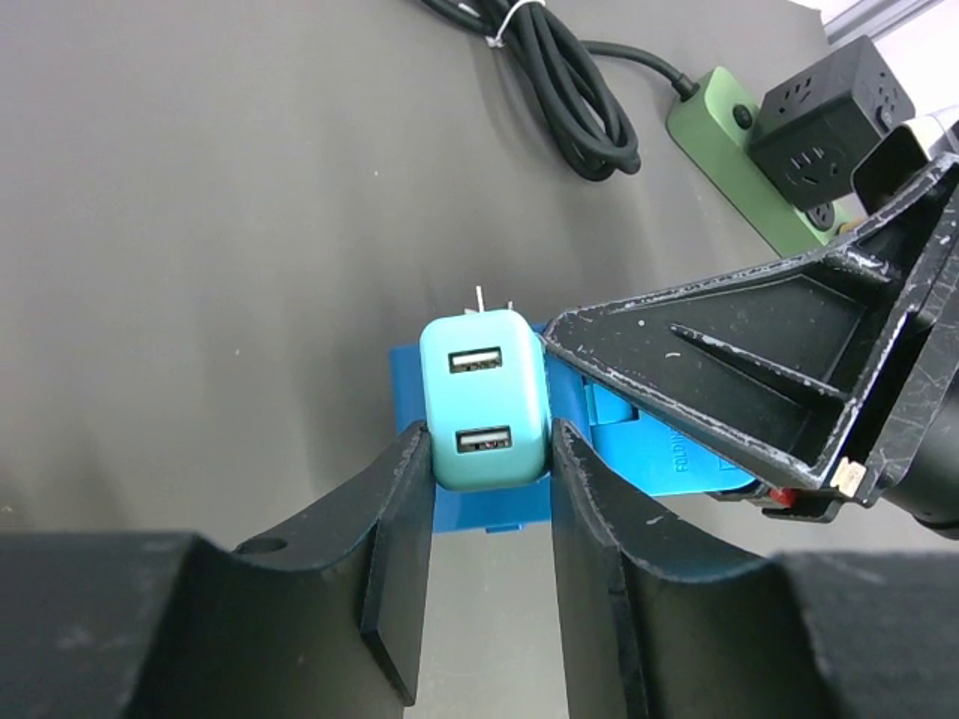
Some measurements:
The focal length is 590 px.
**Question:** distance from camera to the teal USB charger? Reply in plain English.
**Answer:** Approximately 12.8cm.

**Question:** What length does the teal USB charger have? Reply in plain English.
**Answer:** I'd say 3.9cm.

**Question:** How wide does the hand have to open to take the teal USB charger? Reply in plain English.
**Answer:** I'd put it at 2.7cm.

**Question:** Report the depth value at the green power strip. Reply in plain English.
**Answer:** 34.7cm or so.

